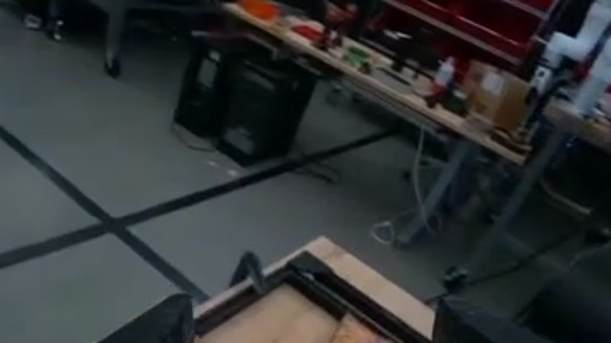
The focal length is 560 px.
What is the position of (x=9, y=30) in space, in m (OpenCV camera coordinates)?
(-1.946, -0.928, 3.624)

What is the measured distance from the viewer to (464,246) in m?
3.34

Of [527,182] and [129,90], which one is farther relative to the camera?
[129,90]

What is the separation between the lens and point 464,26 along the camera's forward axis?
4.59 meters

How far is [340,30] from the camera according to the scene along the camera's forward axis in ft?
11.79

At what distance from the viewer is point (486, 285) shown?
9.931 feet

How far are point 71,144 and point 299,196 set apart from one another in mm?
1217

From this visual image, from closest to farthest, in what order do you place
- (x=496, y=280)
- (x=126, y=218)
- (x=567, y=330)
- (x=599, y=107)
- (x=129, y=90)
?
(x=567, y=330) < (x=126, y=218) < (x=599, y=107) < (x=496, y=280) < (x=129, y=90)

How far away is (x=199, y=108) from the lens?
339.9cm

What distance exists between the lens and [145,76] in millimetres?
3830

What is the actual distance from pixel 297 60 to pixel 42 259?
2.13 metres

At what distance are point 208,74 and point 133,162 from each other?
84.5 cm

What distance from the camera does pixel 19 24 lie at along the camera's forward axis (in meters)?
3.76

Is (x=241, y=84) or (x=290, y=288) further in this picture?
(x=241, y=84)

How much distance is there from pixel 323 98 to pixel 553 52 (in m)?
2.46

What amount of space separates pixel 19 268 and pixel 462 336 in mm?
2001

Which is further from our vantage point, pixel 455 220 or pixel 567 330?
pixel 455 220

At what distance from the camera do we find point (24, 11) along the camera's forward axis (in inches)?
157.04

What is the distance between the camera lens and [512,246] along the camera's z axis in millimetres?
3354

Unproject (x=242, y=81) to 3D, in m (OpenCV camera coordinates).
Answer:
(-0.371, -0.518, 3.295)

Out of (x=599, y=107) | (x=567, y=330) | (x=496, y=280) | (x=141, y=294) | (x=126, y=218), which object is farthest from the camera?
(x=496, y=280)

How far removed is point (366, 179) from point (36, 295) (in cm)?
237.5

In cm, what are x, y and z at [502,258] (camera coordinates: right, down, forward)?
(116.0, 51.9, 332.9)
